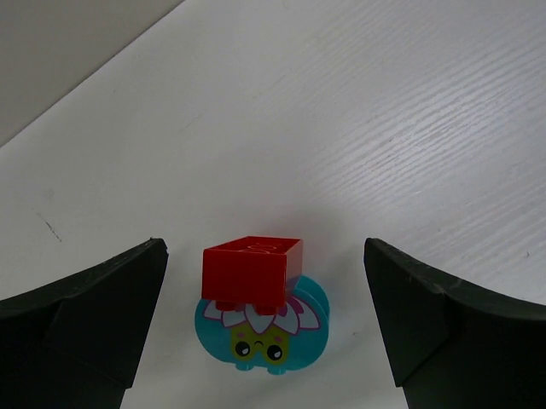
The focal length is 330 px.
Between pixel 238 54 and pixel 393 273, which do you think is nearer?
pixel 393 273

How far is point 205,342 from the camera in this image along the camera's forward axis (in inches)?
6.38

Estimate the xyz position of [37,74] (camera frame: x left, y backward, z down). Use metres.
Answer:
(0.124, -0.172, -0.070)

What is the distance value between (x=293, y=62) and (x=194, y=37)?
5.9 centimetres

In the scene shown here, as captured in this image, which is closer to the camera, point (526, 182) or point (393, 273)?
point (393, 273)

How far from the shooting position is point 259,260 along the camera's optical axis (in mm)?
125

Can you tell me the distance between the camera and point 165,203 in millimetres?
192

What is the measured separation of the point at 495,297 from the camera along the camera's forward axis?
0.259 ft

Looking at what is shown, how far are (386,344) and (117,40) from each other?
202mm

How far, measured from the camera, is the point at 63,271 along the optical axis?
0.203 m

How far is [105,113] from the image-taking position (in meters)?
0.198

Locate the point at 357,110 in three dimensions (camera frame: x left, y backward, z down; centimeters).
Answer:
(-4.3, -17.4, -5.2)

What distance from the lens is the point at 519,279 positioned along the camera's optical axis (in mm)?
161

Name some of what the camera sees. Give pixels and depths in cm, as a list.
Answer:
- red brick (252, 267): 12.5 cm

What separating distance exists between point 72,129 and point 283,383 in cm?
19.3

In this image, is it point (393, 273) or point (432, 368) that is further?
point (393, 273)

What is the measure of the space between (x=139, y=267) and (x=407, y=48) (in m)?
0.164

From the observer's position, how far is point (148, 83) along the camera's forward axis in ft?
0.633
